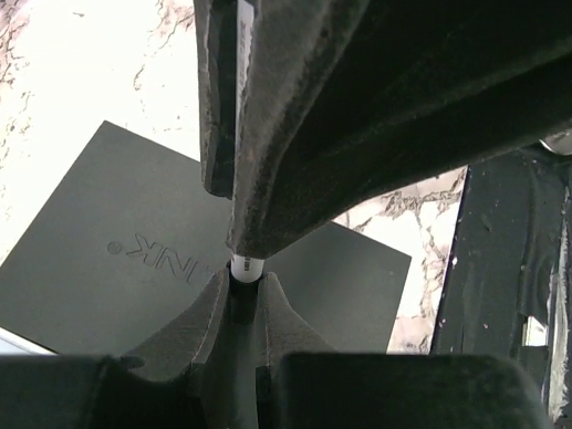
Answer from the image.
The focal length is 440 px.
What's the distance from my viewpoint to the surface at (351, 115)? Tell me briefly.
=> It's roughly 6.7 centimeters from the lens.
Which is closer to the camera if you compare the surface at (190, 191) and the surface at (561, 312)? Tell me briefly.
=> Looks like the surface at (190, 191).
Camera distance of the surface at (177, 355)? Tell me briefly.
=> Close to 7.8 centimeters.
